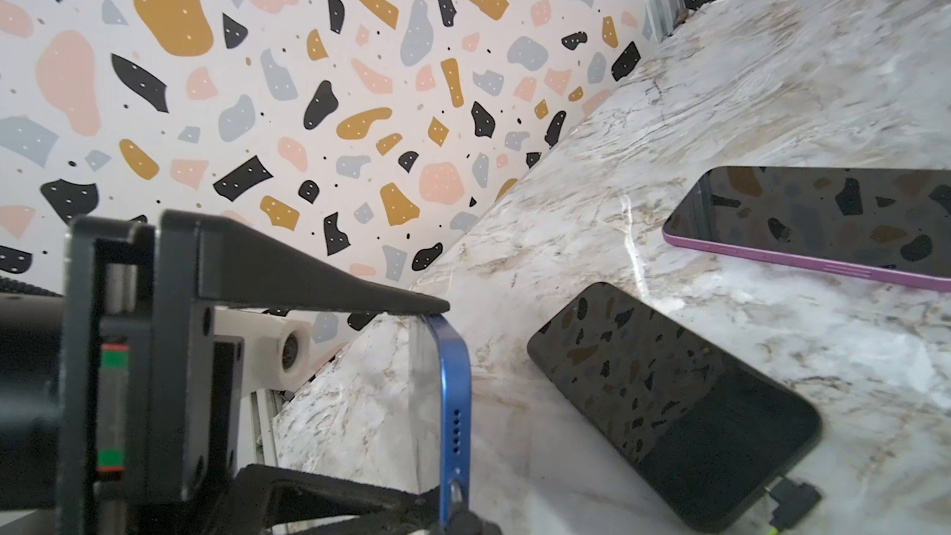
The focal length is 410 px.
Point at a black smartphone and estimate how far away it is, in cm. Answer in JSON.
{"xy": [706, 426], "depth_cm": 18.8}
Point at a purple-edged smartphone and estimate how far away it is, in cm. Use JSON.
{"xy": [920, 229], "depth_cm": 19.3}
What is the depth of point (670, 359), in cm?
21.7
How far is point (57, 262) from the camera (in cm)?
37.4
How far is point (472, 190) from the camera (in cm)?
54.4
